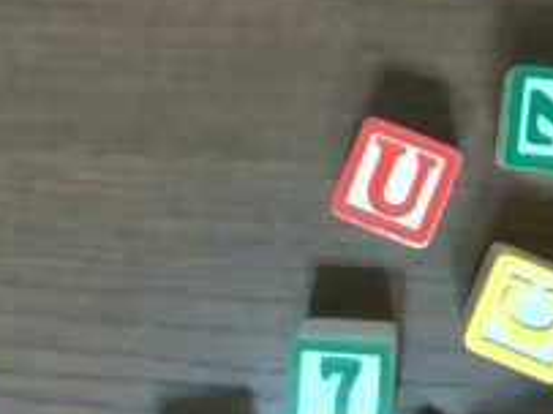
Locate a yellow block and estimate the distance from the camera (inches). Write null for anything that's not in the picture. [529, 311], 10 in
